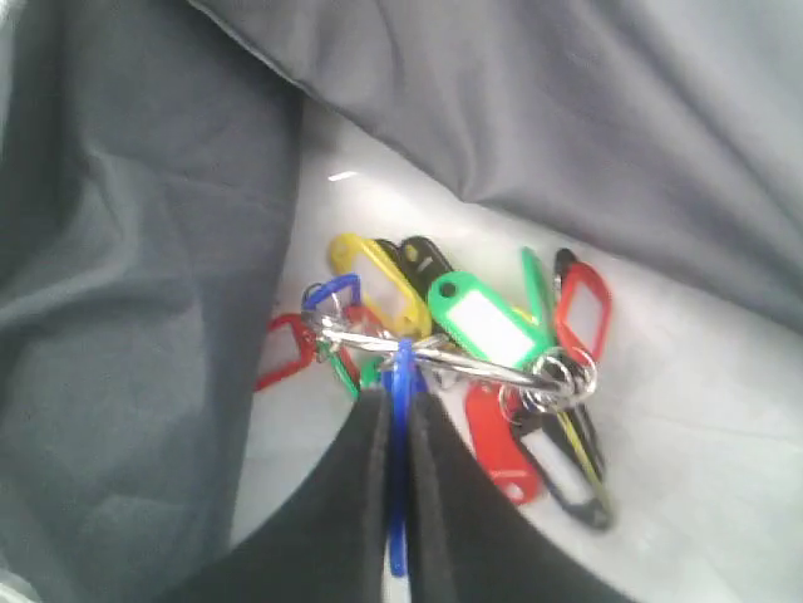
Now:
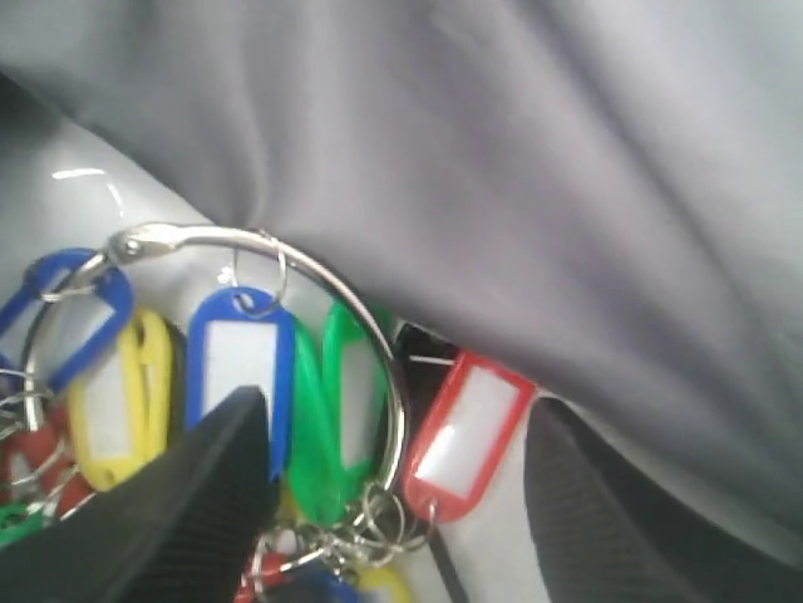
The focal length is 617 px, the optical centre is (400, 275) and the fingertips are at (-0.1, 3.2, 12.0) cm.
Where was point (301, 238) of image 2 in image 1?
[500, 195]
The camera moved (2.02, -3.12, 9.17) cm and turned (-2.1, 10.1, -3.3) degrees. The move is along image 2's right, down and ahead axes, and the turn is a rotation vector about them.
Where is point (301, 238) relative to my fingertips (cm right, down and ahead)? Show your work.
In image 1: (500, 195)
Lens distortion: small
Without the rotation = (500, 195) rotated by (2.1, -10.1, 3.3) degrees = (396, 176)
Parallax in x = 396 - 301 = 95 px
Pixels from centre = 396 - 400 = -4 px
Depth = (focal length · move right - pixels from centre · move ahead) / parallax = (617 · 2.02 - (-4) · 9.17) / 95 = (1246.34 - (-36.68)) / 95 = 1283.02 / 95 = 13.5 cm
Right of the camera = (x - centre x) · depth / focal length = (301 - 400) · 13.5 / 617 = -2.2 cm
Down from the camera = (y - centre y) · depth / focal length = (238 - 275) · 13.5 / 617 = -0.8 cm
From the fingertips = (right, down, depth) - fingertips = (-2.2, -0.8, 13.5) - (-0.1, 3.2, 12.0) = (-2.1, -4.0, 1.5) cm
Between the fingers? no
